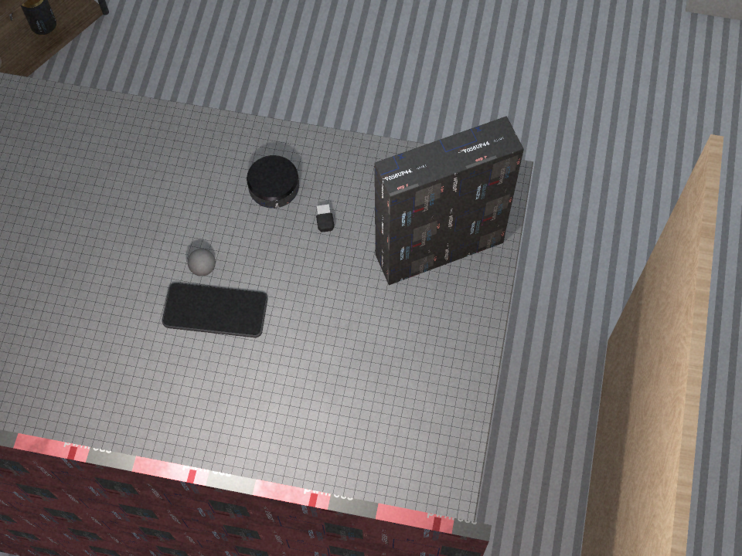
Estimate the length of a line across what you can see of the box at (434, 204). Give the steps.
Physical size ≈ 22.6 cm
Edge pixels: (375, 226), (517, 175)
Size in pixels = √((517 − 375)² + (226 − 175)²) = 151 px
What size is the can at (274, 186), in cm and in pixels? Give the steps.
Physical size ≈ 8.8 cm
Edge pixels: (268, 156), (278, 207)
Size in pixels = √((278 − 268)² + (207 − 156)²) = 52 px
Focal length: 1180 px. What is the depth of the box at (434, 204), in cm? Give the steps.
Depth = focal length × physical size / size in pixels = 1180 × 22.6 / 151 = 176.6 cm
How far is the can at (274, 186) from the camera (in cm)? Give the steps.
Depth = focal length × physical size / size in pixels = 1180 × 8.8 / 52 = 199.7 cm
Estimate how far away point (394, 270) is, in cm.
185.4
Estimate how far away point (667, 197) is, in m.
2.81
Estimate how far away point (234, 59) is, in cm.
297.0
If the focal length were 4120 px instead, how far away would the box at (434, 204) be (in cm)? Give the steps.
Depth = focal length × physical size / size in pixels = 4120 × 22.6 / 151 = 616.6 cm
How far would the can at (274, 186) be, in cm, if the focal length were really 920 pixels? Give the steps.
Depth = focal length × physical size / size in pixels = 920 × 8.8 / 52 = 155.7 cm
